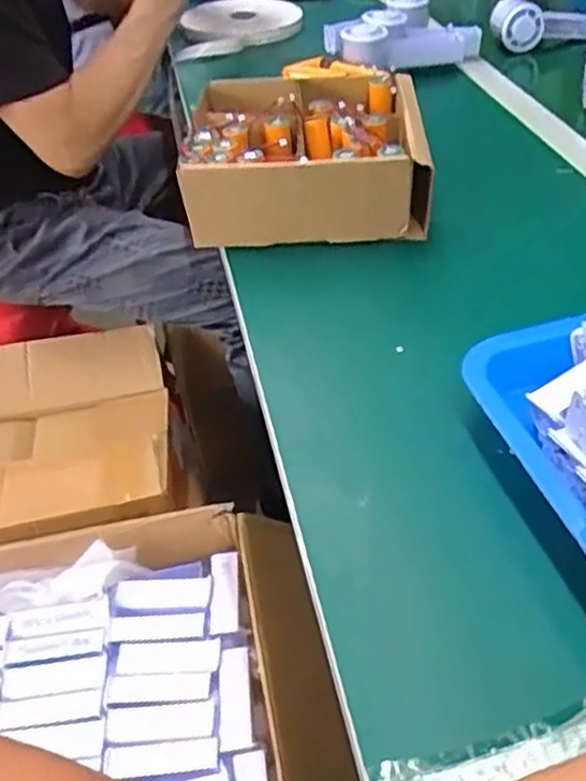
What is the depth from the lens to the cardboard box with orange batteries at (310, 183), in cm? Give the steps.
Edges: (176, 172), (432, 162)
Real size across the view ≈ 22.8 cm
Size in the image = √((432 − 176)² + (172 − 162)²) = 256 px
Focal length ≈ 740 px
Depth = focal length × real size / size in the image = 740 × 22.8 / 256 = 65.9 cm
